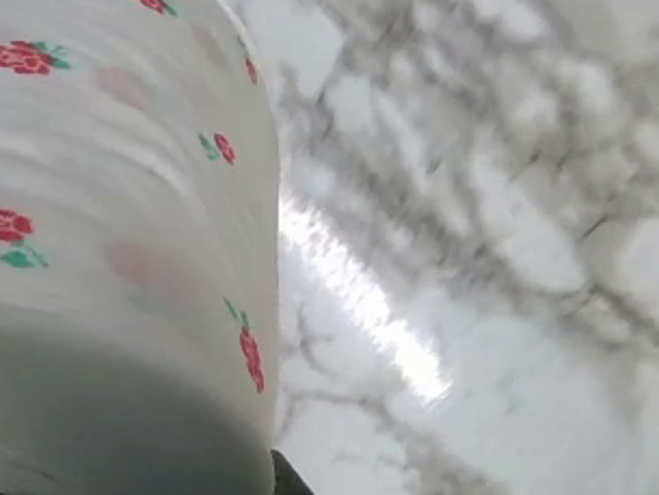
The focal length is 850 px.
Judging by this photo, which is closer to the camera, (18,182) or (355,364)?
(18,182)

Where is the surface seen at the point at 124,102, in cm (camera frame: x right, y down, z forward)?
(-3.1, -2.2, 12.7)

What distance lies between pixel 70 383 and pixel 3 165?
0.03 meters

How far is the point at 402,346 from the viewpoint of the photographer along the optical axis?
1.189ft

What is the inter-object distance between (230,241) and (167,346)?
0.114 ft

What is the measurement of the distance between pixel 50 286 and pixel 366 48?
0.26 meters

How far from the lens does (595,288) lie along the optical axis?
381 millimetres

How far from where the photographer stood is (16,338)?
0.09m

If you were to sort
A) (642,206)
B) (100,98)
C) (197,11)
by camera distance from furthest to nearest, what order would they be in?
(642,206) → (197,11) → (100,98)

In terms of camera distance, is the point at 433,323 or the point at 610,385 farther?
the point at 610,385

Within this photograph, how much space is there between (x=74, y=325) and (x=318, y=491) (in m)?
0.29

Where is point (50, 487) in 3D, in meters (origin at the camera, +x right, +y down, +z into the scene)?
(-0.036, 0.031, 0.105)

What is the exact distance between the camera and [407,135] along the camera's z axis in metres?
0.35

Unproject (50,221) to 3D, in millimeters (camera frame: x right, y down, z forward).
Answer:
(-33, -3, 100)

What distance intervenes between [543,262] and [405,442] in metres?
0.10

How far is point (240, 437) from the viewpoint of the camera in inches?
4.21

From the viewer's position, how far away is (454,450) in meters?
0.38

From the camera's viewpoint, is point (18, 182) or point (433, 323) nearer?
point (18, 182)

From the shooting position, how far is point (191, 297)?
0.11 m

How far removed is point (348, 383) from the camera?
1.177ft

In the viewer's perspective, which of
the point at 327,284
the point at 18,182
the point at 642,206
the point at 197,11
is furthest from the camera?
the point at 642,206

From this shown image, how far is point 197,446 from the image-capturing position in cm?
10.5

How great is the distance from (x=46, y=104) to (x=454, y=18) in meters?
0.26
